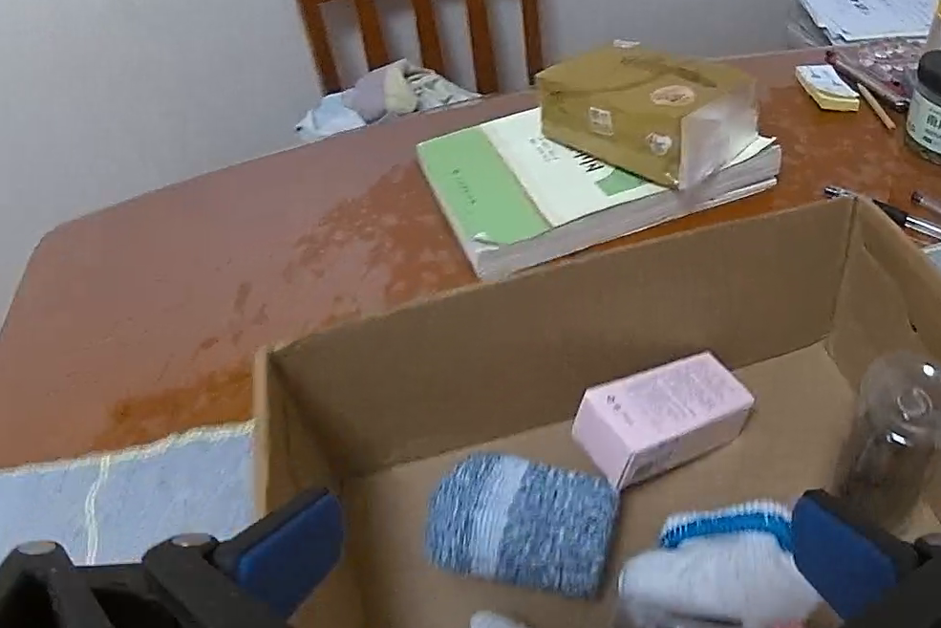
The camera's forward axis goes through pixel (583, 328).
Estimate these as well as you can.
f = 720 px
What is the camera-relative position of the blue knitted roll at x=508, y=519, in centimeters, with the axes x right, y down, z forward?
(-2.5, 8.0, 28.9)
